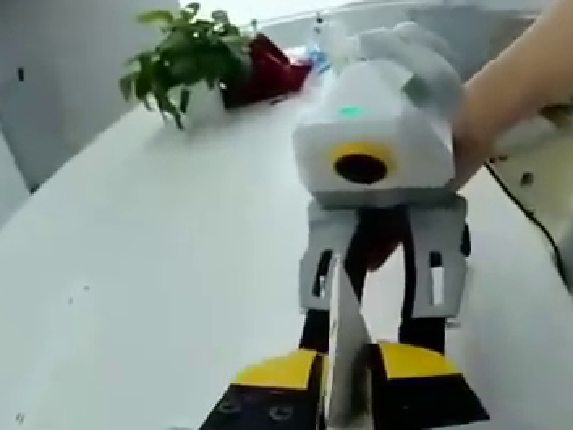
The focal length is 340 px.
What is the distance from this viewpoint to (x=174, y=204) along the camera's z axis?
58.2cm

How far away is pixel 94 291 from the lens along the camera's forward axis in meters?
0.435

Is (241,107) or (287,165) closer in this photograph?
(287,165)

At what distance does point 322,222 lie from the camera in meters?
0.195

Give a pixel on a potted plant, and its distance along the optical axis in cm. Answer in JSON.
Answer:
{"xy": [182, 62], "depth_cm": 75.4}

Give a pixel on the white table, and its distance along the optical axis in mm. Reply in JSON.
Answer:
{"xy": [122, 335], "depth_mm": 359}

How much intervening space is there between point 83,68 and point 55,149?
2.914 feet

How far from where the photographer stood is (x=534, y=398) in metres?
0.188

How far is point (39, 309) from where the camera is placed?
0.427 meters

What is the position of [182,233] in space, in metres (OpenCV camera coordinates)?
(-0.158, 0.029, 0.503)

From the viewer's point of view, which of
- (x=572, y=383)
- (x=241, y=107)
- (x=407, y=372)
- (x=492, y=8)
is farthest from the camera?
(x=492, y=8)

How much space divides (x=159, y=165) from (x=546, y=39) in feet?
2.484

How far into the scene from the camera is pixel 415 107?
13.2 centimetres

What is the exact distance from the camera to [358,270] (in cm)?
18.6

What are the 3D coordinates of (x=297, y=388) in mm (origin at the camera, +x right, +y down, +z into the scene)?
(2, 48, 87)

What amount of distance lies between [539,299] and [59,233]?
0.808 meters

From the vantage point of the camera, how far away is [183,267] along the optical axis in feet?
1.437

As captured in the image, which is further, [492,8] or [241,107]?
[492,8]

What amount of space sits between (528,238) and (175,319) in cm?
41.1
